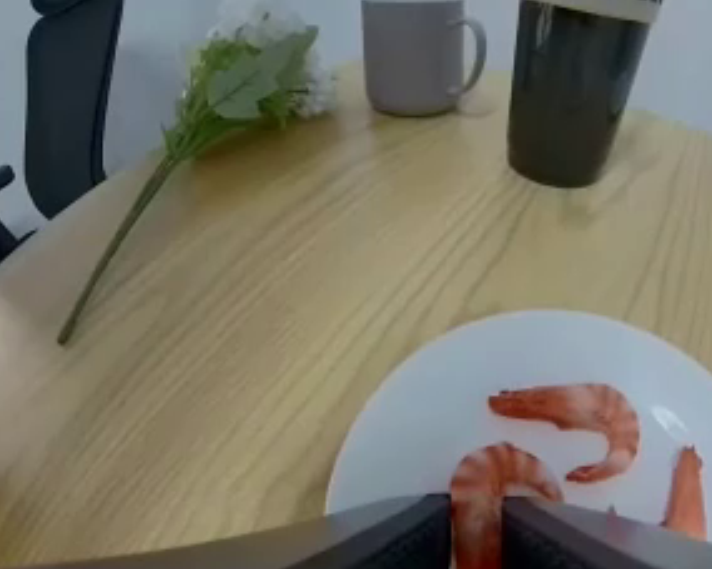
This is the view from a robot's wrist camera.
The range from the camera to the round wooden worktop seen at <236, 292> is 197 millimetres.
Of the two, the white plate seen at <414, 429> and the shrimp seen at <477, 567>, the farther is the white plate.
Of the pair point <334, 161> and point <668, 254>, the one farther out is point <334, 161>.
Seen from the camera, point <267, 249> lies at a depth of 216 millimetres.
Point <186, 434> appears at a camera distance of 146 millimetres.
